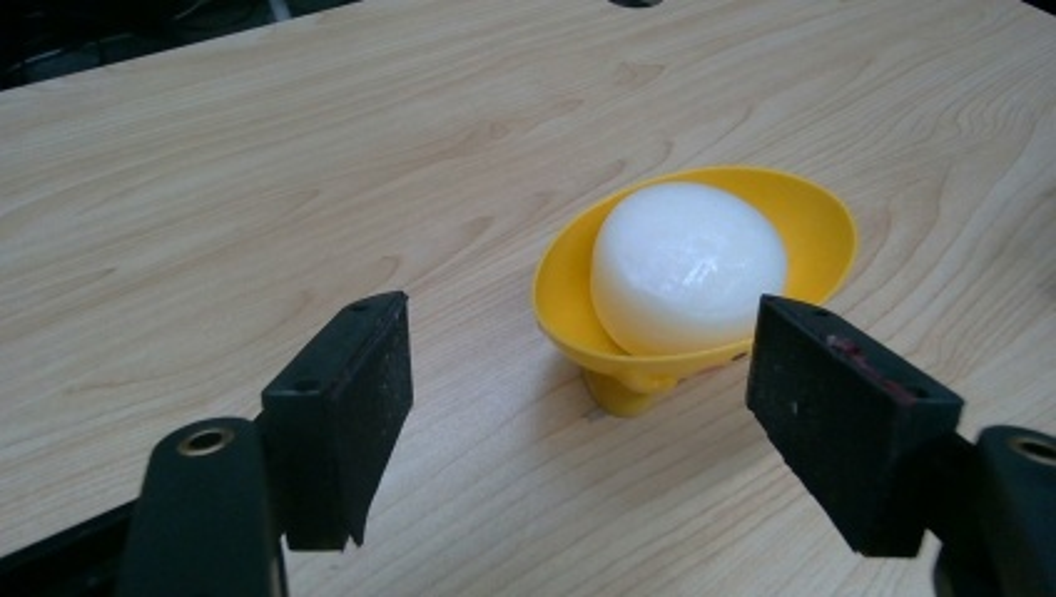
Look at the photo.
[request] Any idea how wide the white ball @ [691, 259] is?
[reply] Roughly 6.3 centimetres.
